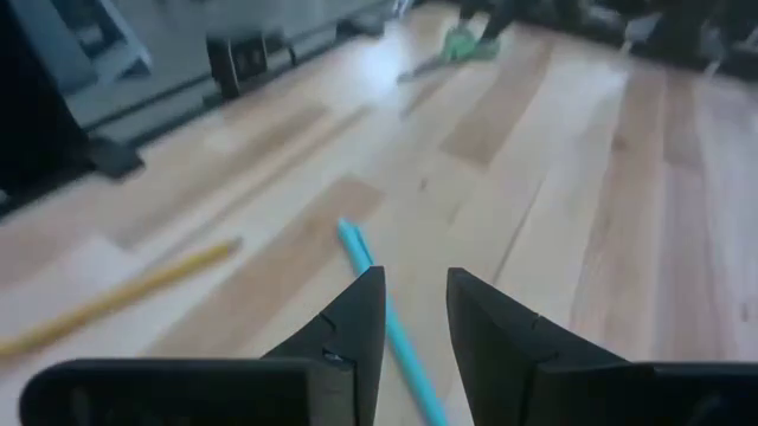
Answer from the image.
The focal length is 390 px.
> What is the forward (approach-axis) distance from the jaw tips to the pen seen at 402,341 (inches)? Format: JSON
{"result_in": 2.6}
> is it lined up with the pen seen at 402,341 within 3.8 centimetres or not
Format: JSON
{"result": false}
